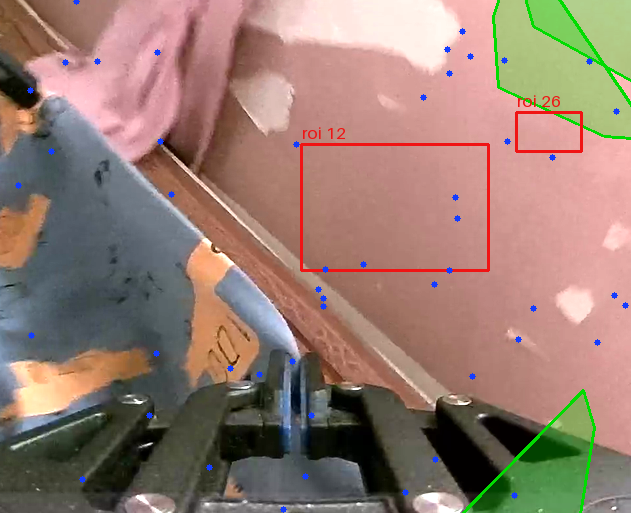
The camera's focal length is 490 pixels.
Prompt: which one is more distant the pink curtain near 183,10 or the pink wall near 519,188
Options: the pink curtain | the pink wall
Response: the pink curtain

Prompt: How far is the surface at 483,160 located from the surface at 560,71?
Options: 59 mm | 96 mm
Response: 96 mm

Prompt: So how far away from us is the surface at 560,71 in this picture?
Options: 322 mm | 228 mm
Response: 322 mm

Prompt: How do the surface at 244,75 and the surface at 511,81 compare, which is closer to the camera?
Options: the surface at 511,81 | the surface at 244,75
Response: the surface at 511,81

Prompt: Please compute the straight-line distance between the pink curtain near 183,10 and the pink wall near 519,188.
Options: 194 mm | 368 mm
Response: 368 mm

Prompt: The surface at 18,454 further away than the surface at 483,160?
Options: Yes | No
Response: No

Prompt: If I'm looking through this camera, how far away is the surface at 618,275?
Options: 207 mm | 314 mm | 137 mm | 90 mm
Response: 314 mm

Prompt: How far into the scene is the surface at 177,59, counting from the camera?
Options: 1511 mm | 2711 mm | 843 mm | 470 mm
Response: 470 mm

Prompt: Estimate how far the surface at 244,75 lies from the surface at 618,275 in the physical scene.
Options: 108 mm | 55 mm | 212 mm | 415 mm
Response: 415 mm

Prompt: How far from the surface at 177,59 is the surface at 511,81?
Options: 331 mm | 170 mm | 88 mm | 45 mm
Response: 331 mm

